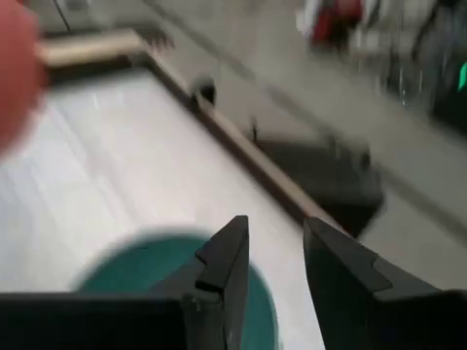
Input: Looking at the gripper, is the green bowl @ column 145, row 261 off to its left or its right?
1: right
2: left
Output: 2
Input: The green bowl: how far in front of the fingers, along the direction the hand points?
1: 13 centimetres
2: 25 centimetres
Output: 1
